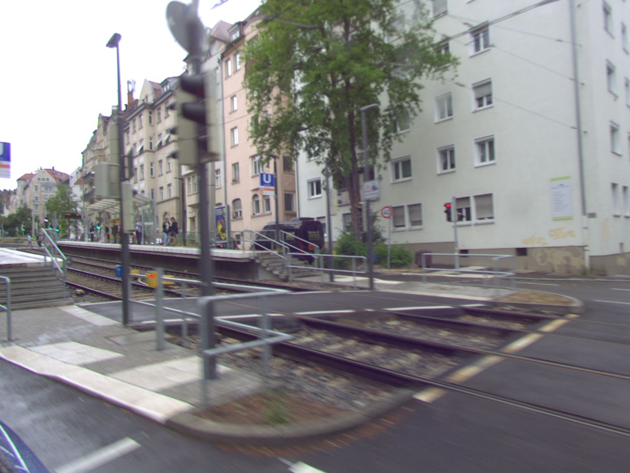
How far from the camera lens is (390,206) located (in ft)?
82.0

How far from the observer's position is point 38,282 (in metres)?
11.4

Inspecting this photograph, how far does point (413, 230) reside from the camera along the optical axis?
2398 centimetres

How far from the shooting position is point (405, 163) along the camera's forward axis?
24.3m

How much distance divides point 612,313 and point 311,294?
7.54m

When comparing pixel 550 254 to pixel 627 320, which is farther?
pixel 550 254

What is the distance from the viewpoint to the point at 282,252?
1819 centimetres

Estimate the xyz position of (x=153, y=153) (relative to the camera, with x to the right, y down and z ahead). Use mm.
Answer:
(-20842, -10490, 55697)

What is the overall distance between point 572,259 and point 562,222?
1600mm

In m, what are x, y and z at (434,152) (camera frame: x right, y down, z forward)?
(6.56, -4.45, 22.48)

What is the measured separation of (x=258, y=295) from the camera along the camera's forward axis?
1192 cm

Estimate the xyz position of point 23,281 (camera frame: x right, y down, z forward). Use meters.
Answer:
(-7.65, 1.15, 11.58)

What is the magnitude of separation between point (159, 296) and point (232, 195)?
27529 millimetres

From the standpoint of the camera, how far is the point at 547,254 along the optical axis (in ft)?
59.1

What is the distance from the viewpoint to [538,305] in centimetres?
836

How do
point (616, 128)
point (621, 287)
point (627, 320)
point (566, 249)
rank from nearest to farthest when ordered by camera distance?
point (627, 320) → point (621, 287) → point (566, 249) → point (616, 128)

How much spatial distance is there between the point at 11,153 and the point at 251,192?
24.9m

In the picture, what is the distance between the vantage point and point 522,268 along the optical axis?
18848 mm

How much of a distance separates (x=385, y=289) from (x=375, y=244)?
10189 mm

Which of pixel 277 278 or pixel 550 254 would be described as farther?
pixel 550 254

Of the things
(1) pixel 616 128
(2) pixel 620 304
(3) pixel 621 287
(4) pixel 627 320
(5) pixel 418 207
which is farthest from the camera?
(5) pixel 418 207

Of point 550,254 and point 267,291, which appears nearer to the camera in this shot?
point 267,291

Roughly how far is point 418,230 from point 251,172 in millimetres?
18346
